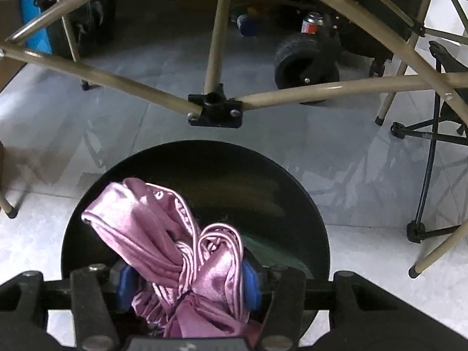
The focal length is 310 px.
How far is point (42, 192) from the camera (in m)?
0.601
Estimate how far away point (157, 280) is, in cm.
11.3
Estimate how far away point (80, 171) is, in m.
0.628
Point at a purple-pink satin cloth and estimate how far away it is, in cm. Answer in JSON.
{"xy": [191, 294], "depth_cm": 10.9}
